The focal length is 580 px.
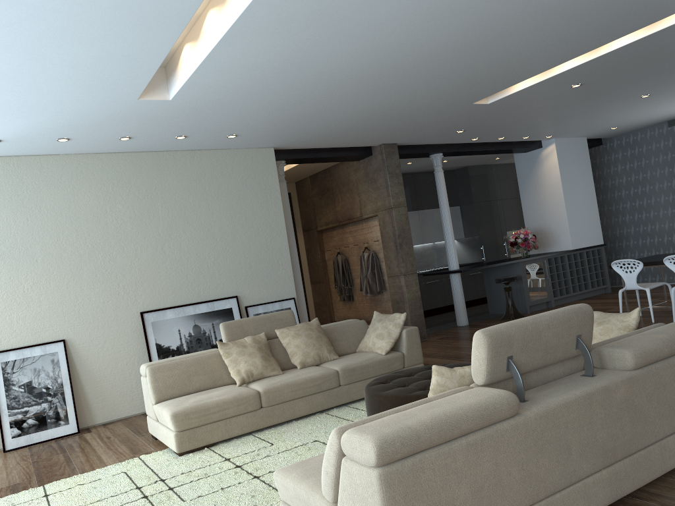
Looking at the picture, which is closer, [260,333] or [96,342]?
[260,333]

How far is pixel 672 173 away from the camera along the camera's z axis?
10734mm

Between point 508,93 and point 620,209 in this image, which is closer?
point 508,93

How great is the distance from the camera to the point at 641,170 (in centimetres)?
1122

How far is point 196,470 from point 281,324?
197 centimetres

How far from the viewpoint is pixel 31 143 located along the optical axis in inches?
230

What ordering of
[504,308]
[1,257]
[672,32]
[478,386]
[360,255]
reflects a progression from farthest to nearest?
[504,308]
[360,255]
[1,257]
[672,32]
[478,386]

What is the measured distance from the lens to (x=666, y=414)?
2.98m

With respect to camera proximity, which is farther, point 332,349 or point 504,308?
point 504,308

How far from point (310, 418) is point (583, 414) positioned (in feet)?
9.70

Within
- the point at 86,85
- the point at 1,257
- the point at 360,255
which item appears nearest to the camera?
the point at 86,85

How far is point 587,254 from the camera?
11040mm

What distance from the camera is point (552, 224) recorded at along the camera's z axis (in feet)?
35.8

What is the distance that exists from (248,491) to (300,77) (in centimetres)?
335

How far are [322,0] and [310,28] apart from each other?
0.41 meters

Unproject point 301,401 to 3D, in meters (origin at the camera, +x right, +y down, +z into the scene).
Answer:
(-0.32, 1.32, 5.20)

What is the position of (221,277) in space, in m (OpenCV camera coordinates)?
(-1.44, 0.31, 7.22)

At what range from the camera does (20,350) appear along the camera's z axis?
6.04m

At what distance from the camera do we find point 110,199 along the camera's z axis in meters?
6.65

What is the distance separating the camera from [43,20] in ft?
11.1

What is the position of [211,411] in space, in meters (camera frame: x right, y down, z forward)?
(-1.03, 1.29, 4.77)

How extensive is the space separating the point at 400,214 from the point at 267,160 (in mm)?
2210

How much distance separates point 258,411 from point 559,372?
279cm
